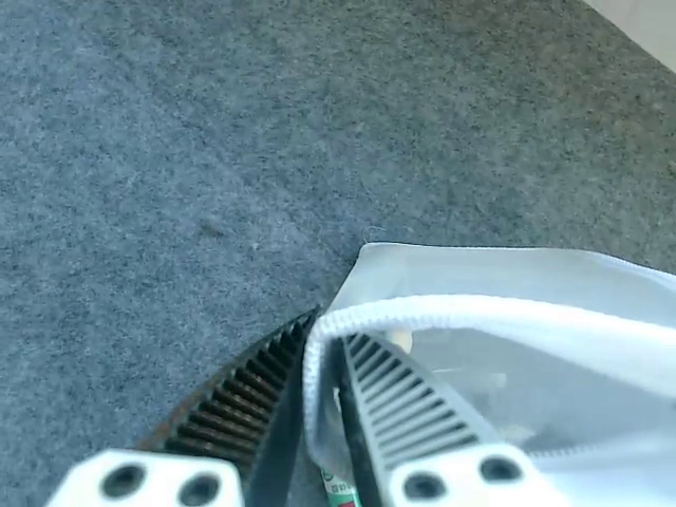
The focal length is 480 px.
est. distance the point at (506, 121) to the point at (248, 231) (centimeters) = 22
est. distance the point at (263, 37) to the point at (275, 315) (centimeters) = 21
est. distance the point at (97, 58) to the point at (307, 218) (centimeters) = 19
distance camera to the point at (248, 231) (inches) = 12
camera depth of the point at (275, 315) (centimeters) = 30
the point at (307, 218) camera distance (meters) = 0.32
